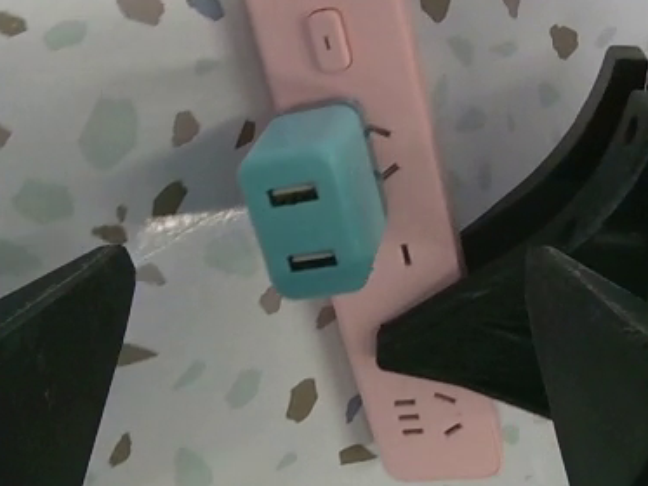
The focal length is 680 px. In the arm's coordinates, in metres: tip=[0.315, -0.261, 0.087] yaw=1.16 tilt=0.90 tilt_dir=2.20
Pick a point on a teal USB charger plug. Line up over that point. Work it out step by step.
Teal USB charger plug: pixel (304, 203)
Spot straight below the gripper: (283, 241)
Offset right in the image ~ 0.003 m
Offset up in the image ~ 0.010 m
Image right, in the arm's axes = (cos(yaw), sin(yaw)) = (cos(1.16), sin(1.16)) = (0.399, 0.917)
Image up, in the arm's axes = (-sin(yaw), cos(yaw)) = (-0.917, 0.399)
Move = offset right * image right + offset up * image up = 0.003 * (0.399, 0.917) + 0.010 * (-0.917, 0.399) = (-0.008, 0.007) m
New position = tip + move = (0.315, -0.261) + (-0.008, 0.007) = (0.307, -0.254) m
Distance to move = sqrt((-0.008)**2 + 0.007**2) = 0.011 m
Lined up before the move (within 0.02 m)? 0.011 < 0.02, so yes
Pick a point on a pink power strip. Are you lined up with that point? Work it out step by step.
Pink power strip: pixel (353, 58)
Spot straight below the gripper: (283, 241)
Offset right in the image ~ 0.030 m
Offset up in the image ~ 0.046 m
Image right, in the arm's axes = (cos(yaw), sin(yaw)) = (cos(1.16), sin(1.16)) = (0.399, 0.917)
Image up, in the arm's axes = (-sin(yaw), cos(yaw)) = (-0.917, 0.399)
Move = offset right * image right + offset up * image up = 0.030 * (0.399, 0.917) + 0.046 * (-0.917, 0.399) = (-0.030, 0.046) m
New position = tip + move = (0.315, -0.261) + (-0.030, 0.046) = (0.285, -0.215) m
Distance to move = sqrt((-0.030)**2 + 0.046**2) = 0.055 m
Lined up (within 0.02 m)? 0.055 >= 0.02, so no
